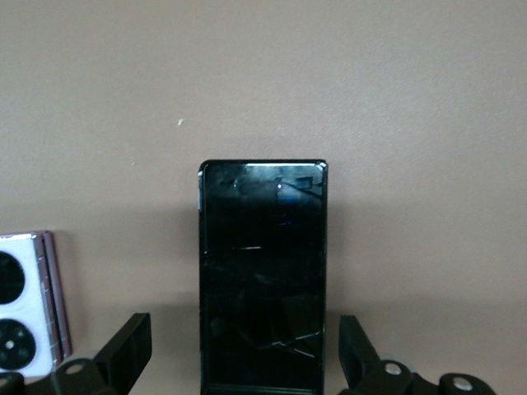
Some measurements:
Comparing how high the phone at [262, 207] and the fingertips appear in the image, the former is higher.
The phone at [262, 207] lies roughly 6.0 cm from the fingertips.
